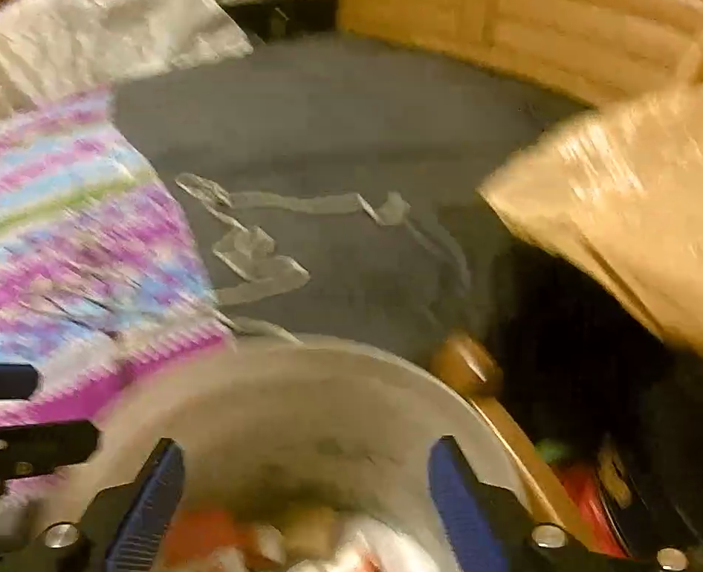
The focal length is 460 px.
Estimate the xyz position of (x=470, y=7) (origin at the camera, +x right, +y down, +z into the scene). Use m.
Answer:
(0.352, -0.788, 1.091)

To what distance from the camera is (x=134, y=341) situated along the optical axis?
0.340 metres

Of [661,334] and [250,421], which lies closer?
[661,334]

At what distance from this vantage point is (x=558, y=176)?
327mm

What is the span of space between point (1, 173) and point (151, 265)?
60.7 centimetres

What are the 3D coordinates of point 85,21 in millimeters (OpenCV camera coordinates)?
(-981, -1061, 1331)

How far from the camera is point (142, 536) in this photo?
0.080m

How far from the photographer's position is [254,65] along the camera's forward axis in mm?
1211

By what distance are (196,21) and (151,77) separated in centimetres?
37.4

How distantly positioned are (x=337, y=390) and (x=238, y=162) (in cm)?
44.1

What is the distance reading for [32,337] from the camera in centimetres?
34.3

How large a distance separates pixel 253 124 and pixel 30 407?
613 millimetres

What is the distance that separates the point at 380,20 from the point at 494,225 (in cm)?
129.9

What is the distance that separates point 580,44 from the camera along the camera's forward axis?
84.9cm

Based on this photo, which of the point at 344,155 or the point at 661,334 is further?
the point at 344,155

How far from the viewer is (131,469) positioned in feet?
0.777

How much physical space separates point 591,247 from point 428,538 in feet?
0.774

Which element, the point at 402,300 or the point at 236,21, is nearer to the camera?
the point at 402,300

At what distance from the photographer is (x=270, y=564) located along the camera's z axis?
306 millimetres

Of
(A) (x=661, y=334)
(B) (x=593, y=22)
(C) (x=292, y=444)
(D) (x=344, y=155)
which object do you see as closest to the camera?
(A) (x=661, y=334)

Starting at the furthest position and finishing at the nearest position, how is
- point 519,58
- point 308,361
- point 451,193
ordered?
point 519,58 > point 451,193 > point 308,361

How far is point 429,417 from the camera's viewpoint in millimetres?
264

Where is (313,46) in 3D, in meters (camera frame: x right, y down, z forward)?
(-0.112, -0.821, 1.408)
